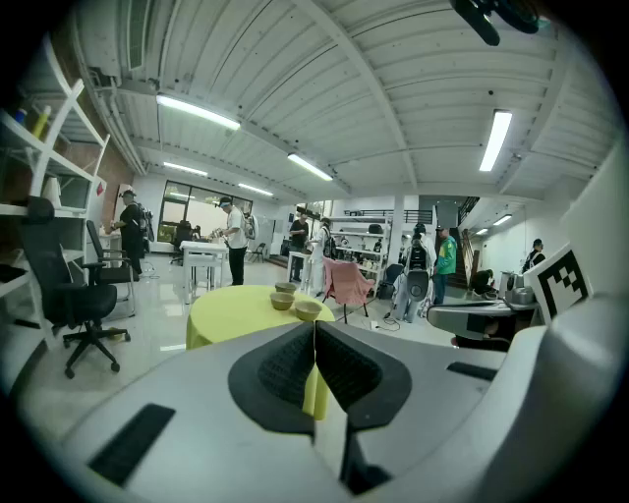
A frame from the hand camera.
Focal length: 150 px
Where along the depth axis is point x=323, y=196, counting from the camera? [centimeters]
~531.1 centimeters

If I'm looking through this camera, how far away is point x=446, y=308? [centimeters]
~14.1 centimeters

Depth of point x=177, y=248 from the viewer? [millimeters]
~3547 millimeters

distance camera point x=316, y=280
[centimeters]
~313.0 centimeters

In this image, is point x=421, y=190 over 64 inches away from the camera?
yes

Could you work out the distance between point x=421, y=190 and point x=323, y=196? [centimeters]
~319.4 centimeters

